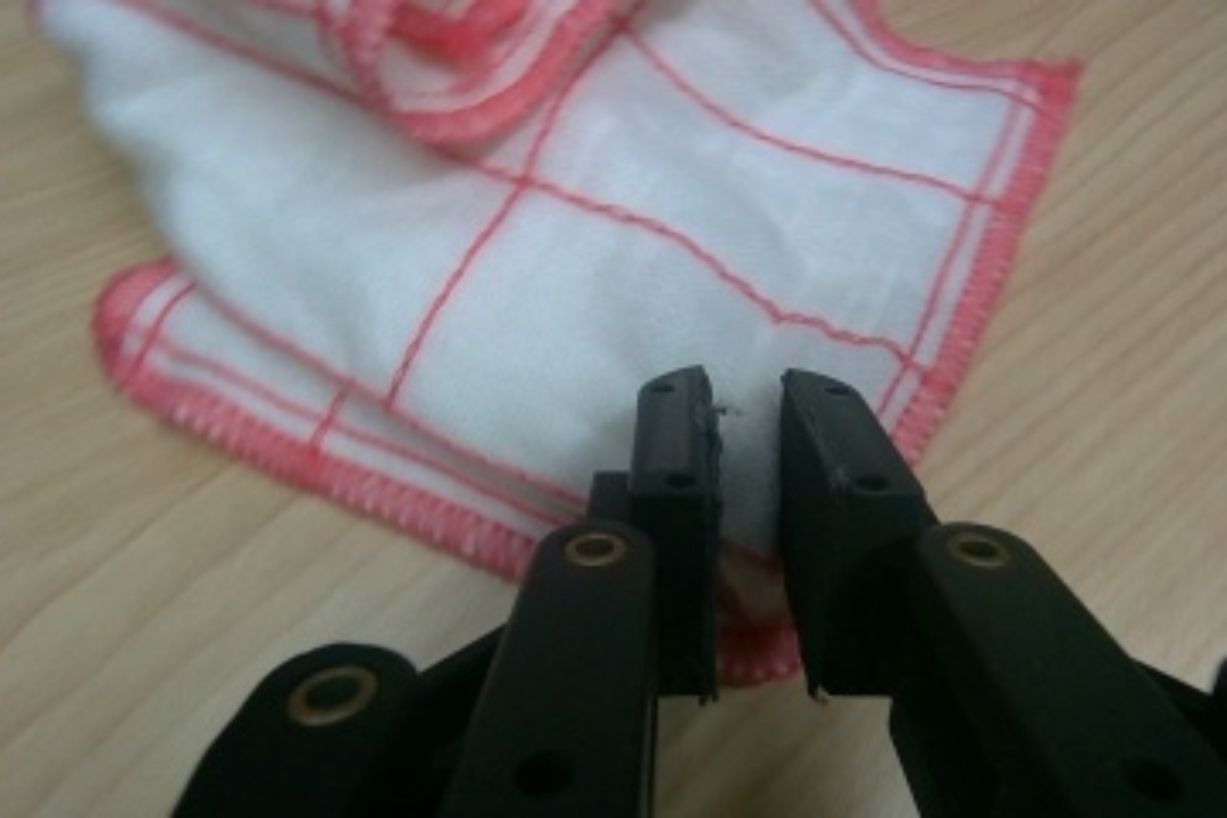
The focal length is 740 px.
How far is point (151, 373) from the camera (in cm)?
12.4
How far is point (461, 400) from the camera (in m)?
0.107
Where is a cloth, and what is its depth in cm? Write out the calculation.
Location: (512, 206)
Opposite edges: (69, 49), (951, 395)
Span in the image = √((951 - 69)² + (395 - 49)²) = 947 px
Physical span ≈ 16.9 cm
Depth = focal length × physical span / span in the image = 740 × 16.9 / 947 = 13.2 cm
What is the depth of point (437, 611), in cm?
11.1
